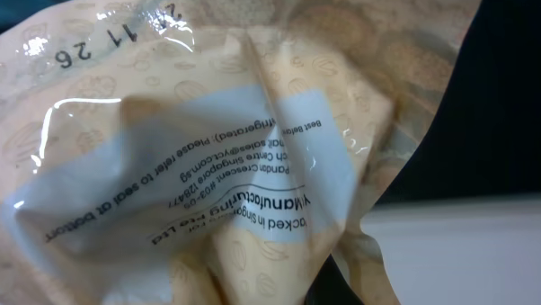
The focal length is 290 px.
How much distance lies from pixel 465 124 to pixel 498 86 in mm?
81

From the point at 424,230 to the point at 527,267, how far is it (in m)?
0.18

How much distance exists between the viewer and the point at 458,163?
0.53m

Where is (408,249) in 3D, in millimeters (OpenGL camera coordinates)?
(243, -171, -511)

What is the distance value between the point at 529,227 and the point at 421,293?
0.690 feet

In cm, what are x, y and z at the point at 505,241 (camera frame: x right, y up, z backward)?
(40.0, -15.1, -49.1)

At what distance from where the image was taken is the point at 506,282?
500 mm

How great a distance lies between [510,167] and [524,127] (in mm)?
74

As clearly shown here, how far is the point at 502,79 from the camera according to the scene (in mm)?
492

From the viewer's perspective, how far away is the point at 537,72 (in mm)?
484

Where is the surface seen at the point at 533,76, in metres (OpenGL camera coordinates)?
(0.446, 0.128, -0.486)

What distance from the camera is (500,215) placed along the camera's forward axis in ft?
1.61

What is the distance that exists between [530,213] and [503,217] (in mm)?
42

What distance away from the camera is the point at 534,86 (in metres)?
0.49

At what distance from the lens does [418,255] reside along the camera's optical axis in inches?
20.11

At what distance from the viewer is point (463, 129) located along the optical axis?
51.5 cm

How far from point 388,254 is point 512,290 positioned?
0.22 meters

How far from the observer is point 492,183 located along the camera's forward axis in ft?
1.72
